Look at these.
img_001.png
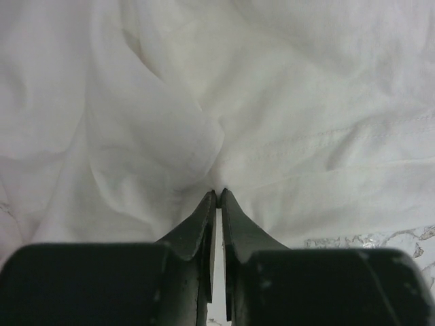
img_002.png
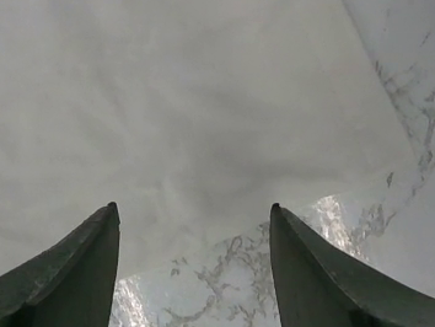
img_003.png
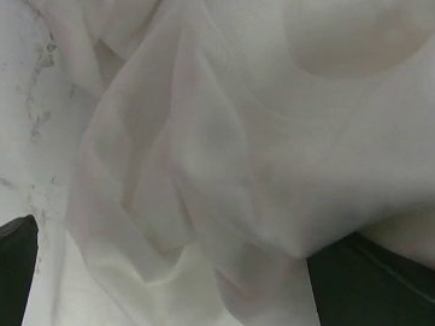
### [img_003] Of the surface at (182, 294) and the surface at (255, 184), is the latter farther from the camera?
No.

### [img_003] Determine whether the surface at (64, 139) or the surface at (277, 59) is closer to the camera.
Between the surface at (64, 139) and the surface at (277, 59), the one closer to the camera is the surface at (277, 59).

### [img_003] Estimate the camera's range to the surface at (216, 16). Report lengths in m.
The depth of the surface at (216, 16) is 0.128 meters.

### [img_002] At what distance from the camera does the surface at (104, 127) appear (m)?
Seen from the camera, the surface at (104, 127) lies at a depth of 0.218 meters.

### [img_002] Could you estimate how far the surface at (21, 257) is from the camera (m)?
The distance between the lens and the surface at (21, 257) is 0.225 meters.

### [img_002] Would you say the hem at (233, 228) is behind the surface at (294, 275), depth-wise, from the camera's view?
Yes.

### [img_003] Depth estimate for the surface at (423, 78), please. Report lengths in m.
The surface at (423, 78) has a depth from the camera of 0.111 meters.

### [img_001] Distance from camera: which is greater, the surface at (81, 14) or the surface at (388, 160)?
Between the surface at (81, 14) and the surface at (388, 160), the one lying at greater depth is the surface at (388, 160).

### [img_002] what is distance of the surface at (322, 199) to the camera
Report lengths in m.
The range from the camera to the surface at (322, 199) is 0.215 meters.

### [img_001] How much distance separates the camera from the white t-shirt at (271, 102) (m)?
The range from the camera to the white t-shirt at (271, 102) is 0.142 meters.

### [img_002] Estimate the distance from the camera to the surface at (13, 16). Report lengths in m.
The camera sees the surface at (13, 16) at a depth of 0.217 meters.

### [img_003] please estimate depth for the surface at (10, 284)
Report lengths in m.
In camera coordinates, the surface at (10, 284) has a depth of 0.119 meters.

